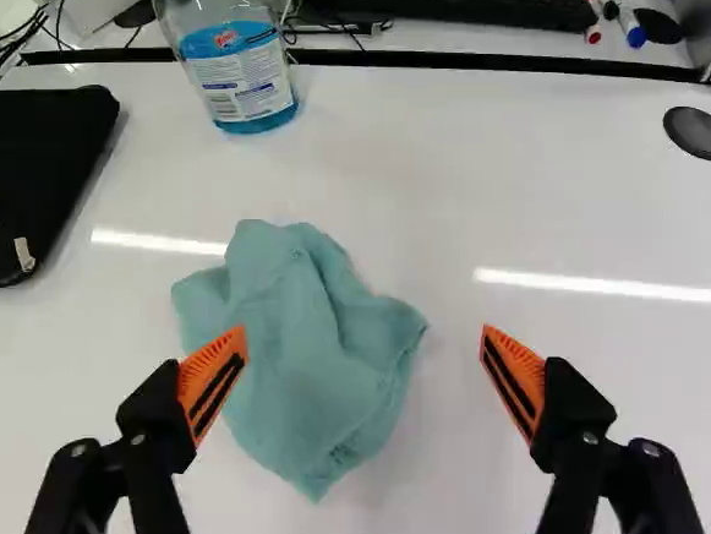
Give an estimate of the distance between the crumpled blue-green towel at (306, 370) and the spray bottle at (245, 67). (in m)
Somewhere around 0.304 meters.
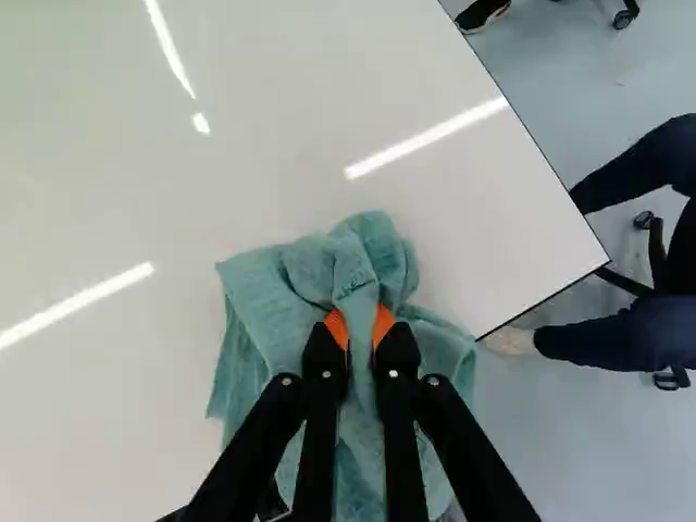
Give an estimate of the distance between pixel (127, 114) and the towel at (295, 283). (in m)
Somewhere around 0.235 meters.
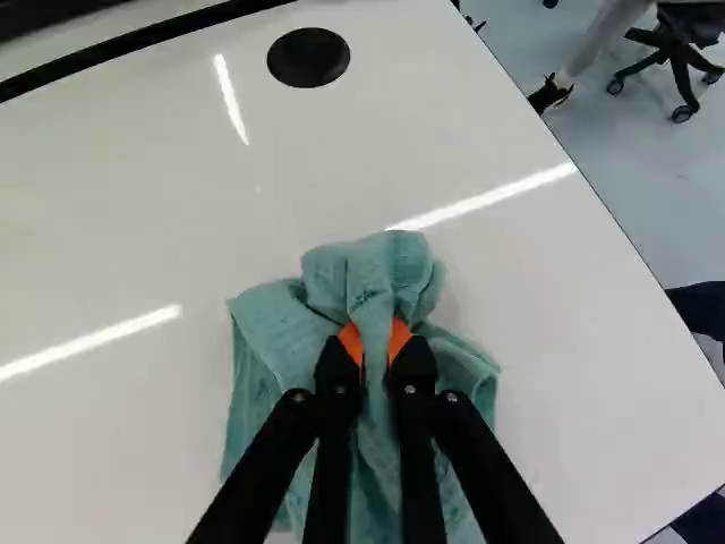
Give an estimate of the distance between the green towel at (374, 272) and pixel (620, 66). (in m)
Somewhere around 2.127 meters.
